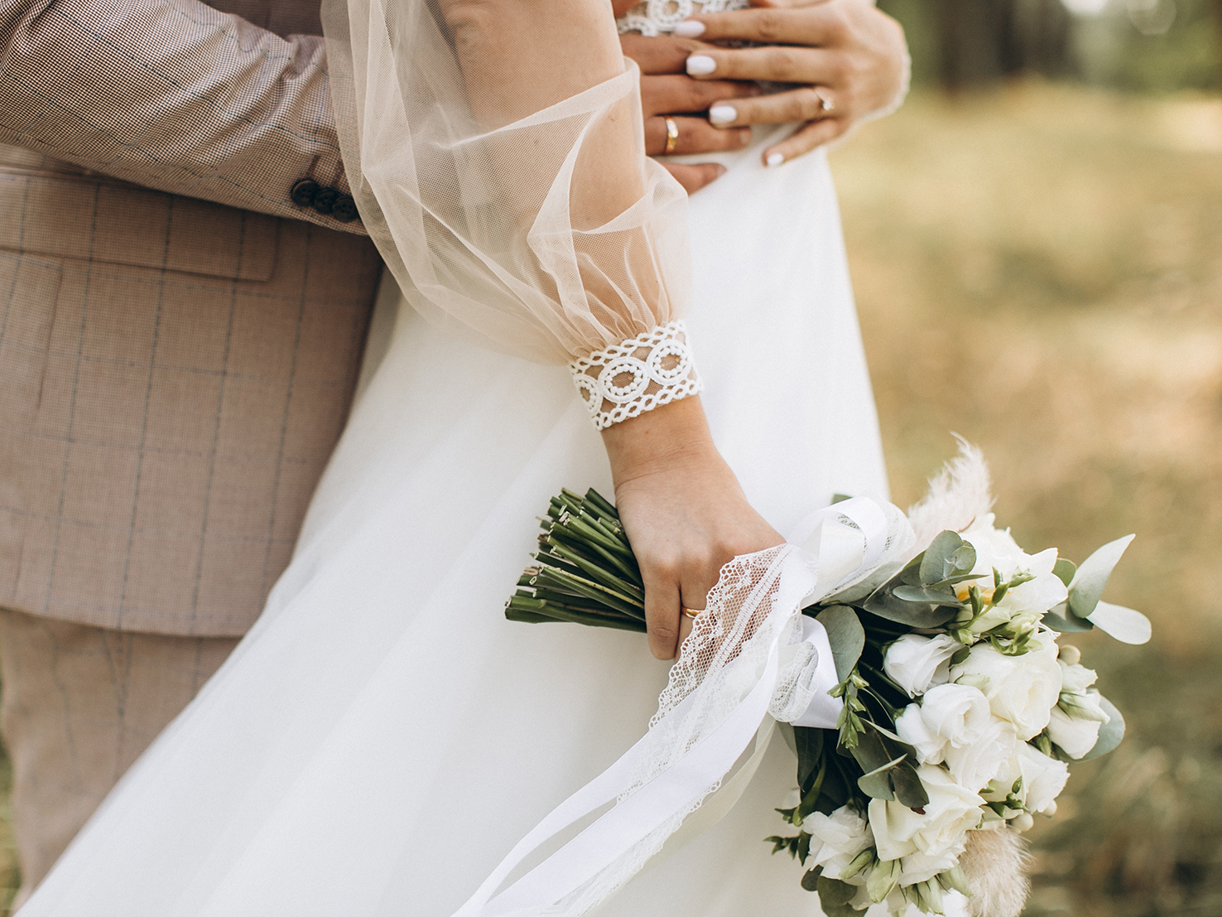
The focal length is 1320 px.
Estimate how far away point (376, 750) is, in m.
0.729
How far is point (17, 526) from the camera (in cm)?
85.4
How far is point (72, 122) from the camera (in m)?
0.694
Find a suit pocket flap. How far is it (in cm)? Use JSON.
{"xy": [127, 225], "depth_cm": 80.2}
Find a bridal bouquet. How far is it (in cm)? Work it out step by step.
Position in the image: (906, 697)
Opposite edges: (543, 542), (1097, 756)
Apparent span = sqrt((1097 - 543)^2 + (756 - 542)^2) = 594 px
True span ≈ 30.6 cm
Distance from the camera = focal length * true span / apparent span = 1320 * 30.6 / 594 = 68.0 cm
